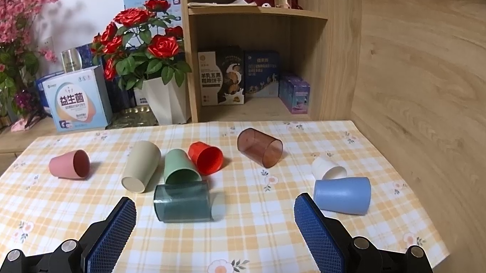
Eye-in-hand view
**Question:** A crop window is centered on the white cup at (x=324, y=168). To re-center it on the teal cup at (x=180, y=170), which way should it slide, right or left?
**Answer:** Left

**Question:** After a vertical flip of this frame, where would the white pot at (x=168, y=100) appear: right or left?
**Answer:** Left

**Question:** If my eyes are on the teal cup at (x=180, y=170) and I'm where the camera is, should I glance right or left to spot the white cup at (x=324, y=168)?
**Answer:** Right

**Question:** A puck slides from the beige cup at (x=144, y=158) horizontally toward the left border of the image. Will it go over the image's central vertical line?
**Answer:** No

